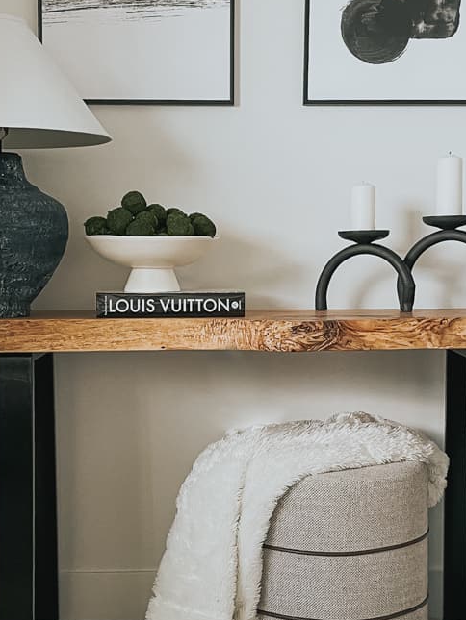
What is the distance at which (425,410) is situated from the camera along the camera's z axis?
2.36 metres

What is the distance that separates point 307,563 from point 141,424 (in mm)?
621

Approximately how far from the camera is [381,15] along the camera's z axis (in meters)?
2.25

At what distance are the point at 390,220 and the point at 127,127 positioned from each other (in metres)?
0.68

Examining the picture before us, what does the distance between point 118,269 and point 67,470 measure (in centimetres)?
51

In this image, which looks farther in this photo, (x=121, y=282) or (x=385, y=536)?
(x=121, y=282)

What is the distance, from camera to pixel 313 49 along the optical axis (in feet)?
7.42

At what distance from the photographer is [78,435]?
237 cm

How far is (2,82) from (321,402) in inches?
42.4

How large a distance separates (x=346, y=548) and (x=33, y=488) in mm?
656

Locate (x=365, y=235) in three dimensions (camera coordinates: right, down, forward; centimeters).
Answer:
(30, -17, 211)

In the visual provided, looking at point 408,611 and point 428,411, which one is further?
point 428,411

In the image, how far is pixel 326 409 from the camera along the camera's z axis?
2367 mm

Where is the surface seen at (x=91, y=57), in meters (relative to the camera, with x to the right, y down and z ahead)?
(-0.34, -0.61, 2.26)

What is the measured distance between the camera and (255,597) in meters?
1.97

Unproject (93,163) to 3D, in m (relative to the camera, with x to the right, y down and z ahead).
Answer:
(-0.34, -0.36, 2.31)

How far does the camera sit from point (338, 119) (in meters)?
2.29

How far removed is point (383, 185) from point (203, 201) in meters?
0.44

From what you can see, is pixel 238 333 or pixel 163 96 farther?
pixel 163 96

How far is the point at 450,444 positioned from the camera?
228 cm

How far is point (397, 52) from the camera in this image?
2.26 meters
